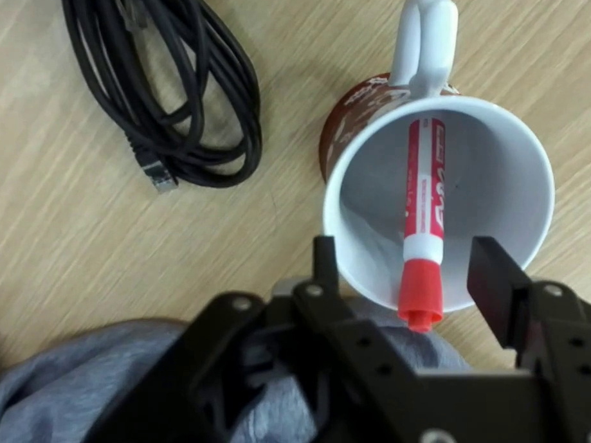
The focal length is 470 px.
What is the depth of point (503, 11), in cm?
24.3
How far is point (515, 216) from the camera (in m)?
0.198
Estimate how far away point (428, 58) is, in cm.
16.9
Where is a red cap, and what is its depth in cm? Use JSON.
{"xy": [419, 296], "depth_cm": 18.4}
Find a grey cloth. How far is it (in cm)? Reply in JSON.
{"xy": [42, 403], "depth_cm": 27.0}
